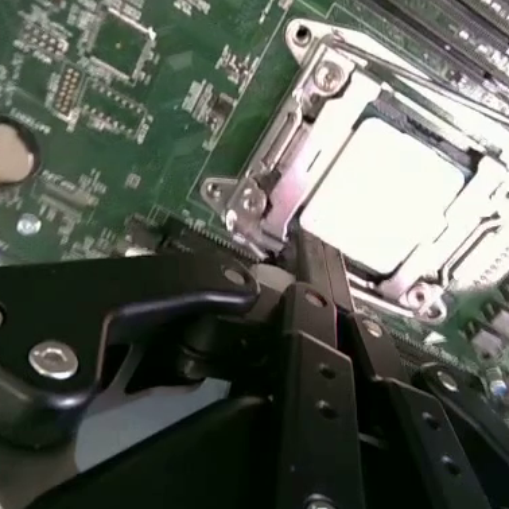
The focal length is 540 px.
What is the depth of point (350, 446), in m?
0.077
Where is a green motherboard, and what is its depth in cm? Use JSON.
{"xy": [111, 59], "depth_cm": 16.1}
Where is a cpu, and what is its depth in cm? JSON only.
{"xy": [385, 195], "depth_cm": 17.1}
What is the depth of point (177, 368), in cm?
10.8
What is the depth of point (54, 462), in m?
0.071
